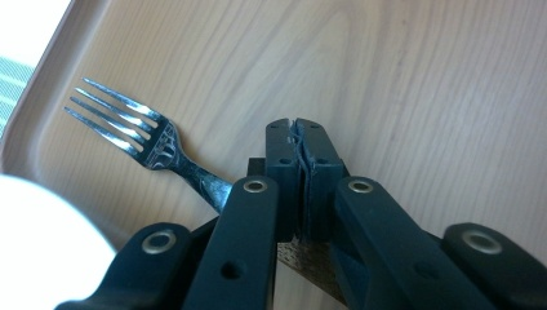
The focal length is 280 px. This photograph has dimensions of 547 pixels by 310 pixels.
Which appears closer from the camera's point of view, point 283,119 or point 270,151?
point 270,151

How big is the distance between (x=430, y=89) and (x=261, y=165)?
6.9 centimetres

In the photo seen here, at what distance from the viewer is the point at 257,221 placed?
0.063 metres

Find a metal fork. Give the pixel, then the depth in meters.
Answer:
(151,137), 0.130 meters

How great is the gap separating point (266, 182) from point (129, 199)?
81mm

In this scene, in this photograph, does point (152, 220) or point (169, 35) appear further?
point (169, 35)

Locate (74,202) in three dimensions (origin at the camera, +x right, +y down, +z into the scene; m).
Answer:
(-0.097, 0.023, 0.135)

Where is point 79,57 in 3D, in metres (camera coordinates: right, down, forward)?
(-0.109, -0.055, 0.156)

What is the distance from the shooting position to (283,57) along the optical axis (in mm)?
123

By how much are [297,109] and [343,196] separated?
2.11 inches

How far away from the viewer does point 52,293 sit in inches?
4.60

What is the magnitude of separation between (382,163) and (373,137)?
10mm

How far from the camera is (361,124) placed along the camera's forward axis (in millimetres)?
108

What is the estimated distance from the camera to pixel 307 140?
0.298ft

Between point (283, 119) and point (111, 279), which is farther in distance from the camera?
point (283, 119)

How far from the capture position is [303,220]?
0.290ft

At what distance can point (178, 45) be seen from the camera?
140mm

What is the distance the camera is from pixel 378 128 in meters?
0.106
